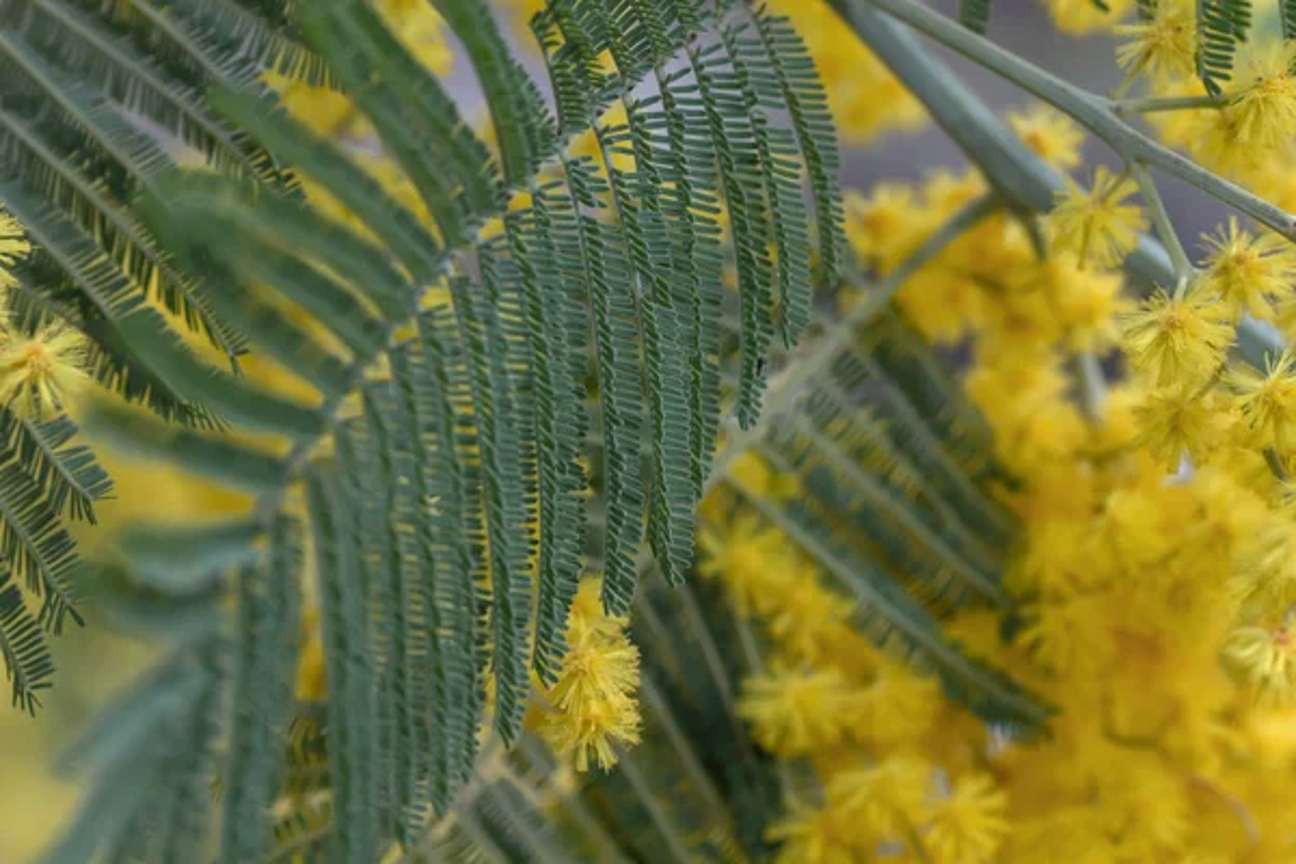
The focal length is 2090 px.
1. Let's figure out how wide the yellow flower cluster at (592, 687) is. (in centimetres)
0.6 centimetres.
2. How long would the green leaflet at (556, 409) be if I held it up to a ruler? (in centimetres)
3.0 centimetres.
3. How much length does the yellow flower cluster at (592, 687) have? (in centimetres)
1.2 centimetres.
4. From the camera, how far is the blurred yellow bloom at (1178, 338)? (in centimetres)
14.1 centimetres.
